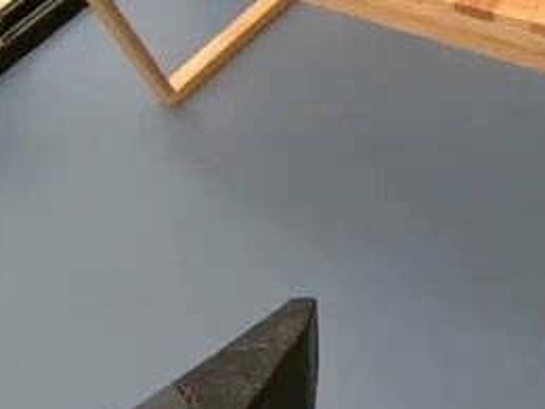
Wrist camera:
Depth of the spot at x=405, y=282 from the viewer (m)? Looks like 0.355 m.
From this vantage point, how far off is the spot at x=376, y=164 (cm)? About 41.9 cm.
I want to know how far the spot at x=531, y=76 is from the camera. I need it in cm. Estimated at 41.4 cm.
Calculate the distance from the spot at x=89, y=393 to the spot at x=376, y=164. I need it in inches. Best guess: 8.3 in.
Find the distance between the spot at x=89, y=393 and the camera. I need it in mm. That's 394 mm.
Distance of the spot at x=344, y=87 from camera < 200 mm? nope
